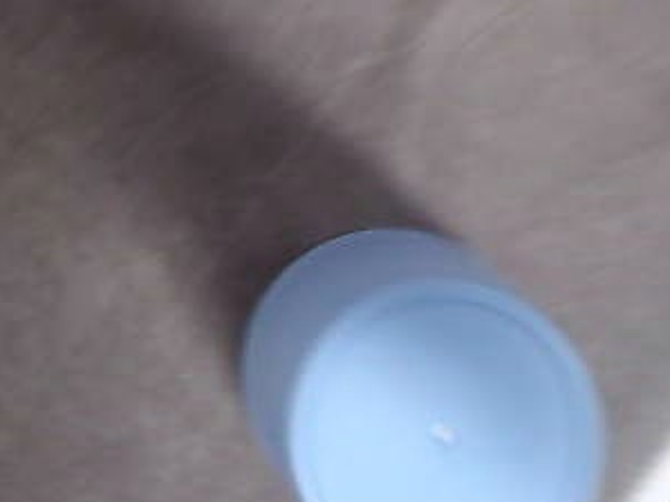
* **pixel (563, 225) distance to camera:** 0.317m
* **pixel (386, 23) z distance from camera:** 0.317m
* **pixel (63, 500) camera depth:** 0.307m
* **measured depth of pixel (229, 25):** 0.315m
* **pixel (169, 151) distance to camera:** 0.312m
